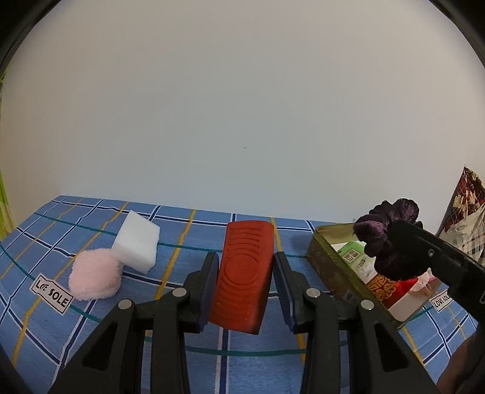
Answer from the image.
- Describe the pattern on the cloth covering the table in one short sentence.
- The cloth is blue with a plaid pattern of crossing lines, including yellow and green ones.
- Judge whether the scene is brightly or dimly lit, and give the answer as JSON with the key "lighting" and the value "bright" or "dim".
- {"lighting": "bright"}
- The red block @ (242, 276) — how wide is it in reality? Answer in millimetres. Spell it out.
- Thirty-three millimetres
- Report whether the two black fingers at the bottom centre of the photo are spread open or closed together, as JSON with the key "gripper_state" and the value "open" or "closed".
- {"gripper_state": "open"}
